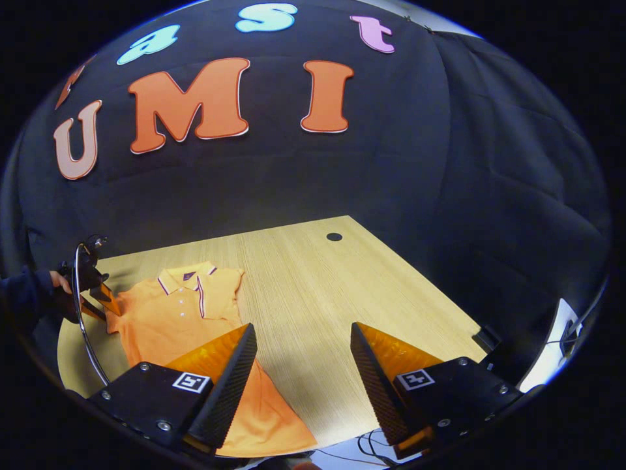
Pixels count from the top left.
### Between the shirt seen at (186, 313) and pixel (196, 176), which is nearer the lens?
Looks like the shirt seen at (186, 313).

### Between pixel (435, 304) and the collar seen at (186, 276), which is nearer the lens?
Looks like pixel (435, 304).

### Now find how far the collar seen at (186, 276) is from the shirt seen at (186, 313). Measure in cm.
Around 16.3 centimetres, point to point.

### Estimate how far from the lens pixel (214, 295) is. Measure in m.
It's about 0.402 metres away.

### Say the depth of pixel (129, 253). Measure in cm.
It's 56.0 centimetres away.

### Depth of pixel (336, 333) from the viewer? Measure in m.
Maybe 0.344 metres.

